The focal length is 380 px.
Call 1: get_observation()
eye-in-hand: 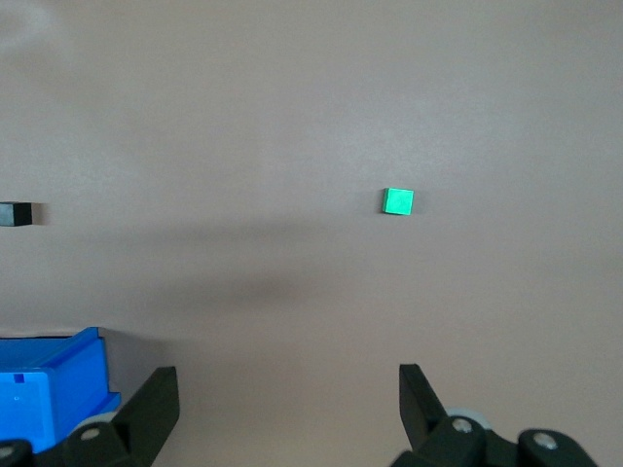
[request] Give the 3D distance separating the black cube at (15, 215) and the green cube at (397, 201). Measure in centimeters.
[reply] Close to 57.4 cm.
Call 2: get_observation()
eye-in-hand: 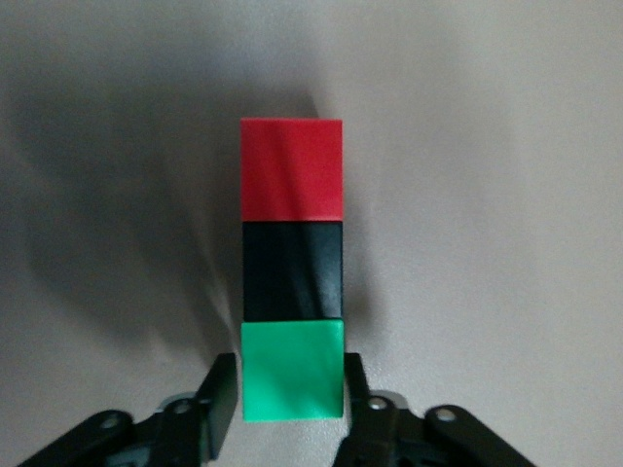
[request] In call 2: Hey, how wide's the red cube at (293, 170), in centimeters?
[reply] Maybe 3.4 cm.
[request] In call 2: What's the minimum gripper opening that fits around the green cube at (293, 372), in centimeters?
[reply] The green cube at (293, 372): about 3.4 cm.
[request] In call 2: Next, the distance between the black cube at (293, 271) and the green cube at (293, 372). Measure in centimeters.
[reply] Around 3.4 cm, point to point.
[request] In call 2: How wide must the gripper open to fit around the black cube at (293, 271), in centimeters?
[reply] Around 3.4 cm across.
